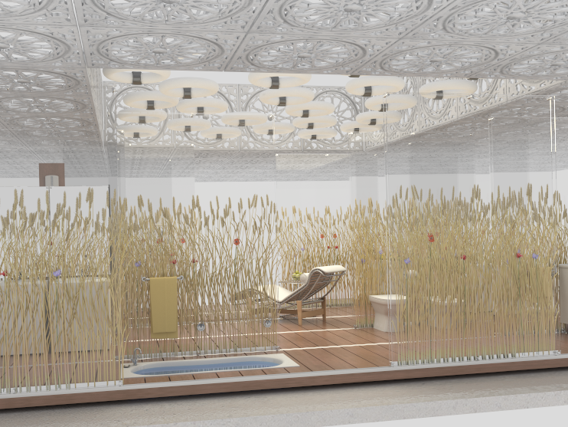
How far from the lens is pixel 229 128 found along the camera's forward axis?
7.39m

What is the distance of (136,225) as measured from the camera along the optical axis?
7.13 m

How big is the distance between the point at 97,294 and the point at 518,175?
4191 mm

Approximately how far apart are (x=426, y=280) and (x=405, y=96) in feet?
5.78

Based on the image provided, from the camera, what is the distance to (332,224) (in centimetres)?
1155

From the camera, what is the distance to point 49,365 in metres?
5.70

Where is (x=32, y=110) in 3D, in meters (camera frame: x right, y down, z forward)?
(-2.13, -0.88, 5.74)

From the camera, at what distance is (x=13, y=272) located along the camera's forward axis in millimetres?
5659

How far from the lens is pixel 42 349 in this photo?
224 inches

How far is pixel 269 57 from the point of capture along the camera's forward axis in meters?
5.89

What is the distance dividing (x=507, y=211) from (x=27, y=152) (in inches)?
178

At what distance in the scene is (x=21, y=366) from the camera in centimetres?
565

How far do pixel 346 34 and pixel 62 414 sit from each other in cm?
383

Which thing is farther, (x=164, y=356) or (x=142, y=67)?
(x=164, y=356)

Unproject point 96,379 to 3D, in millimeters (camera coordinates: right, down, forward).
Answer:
(-1622, 1433, 5789)

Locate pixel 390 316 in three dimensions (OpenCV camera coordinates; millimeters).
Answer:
(1023, 984, 6507)

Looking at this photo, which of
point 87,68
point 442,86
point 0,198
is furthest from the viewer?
point 442,86

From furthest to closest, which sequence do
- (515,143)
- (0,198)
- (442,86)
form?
(442,86) → (515,143) → (0,198)

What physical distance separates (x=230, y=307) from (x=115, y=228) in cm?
193

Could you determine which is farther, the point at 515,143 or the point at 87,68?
the point at 515,143

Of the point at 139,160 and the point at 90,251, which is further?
the point at 139,160

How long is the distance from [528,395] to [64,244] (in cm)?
425

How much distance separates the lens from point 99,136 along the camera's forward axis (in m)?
5.86
